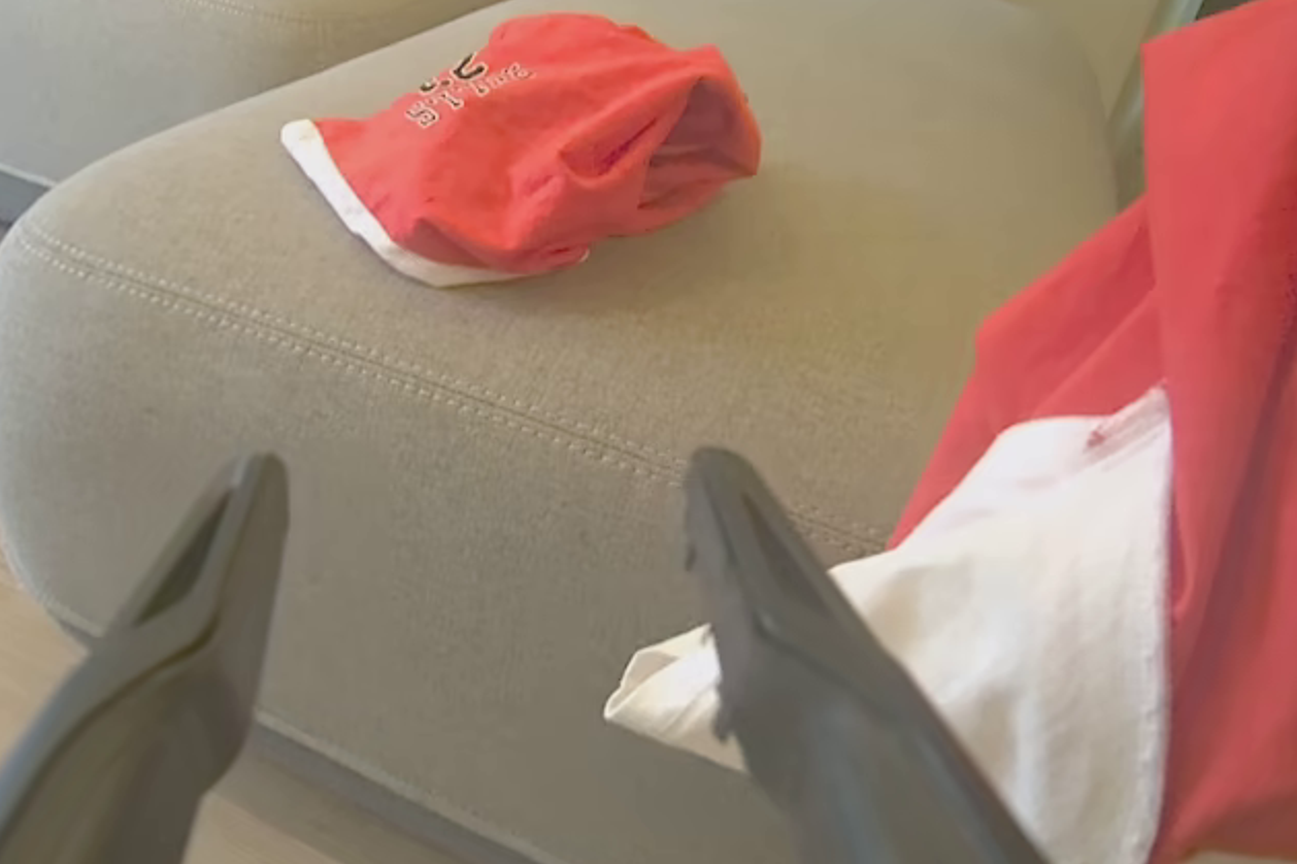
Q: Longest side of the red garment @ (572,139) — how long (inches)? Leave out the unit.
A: 6.7
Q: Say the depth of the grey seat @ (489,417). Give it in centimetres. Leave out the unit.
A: 40.3
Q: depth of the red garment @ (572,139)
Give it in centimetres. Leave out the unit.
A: 40.3
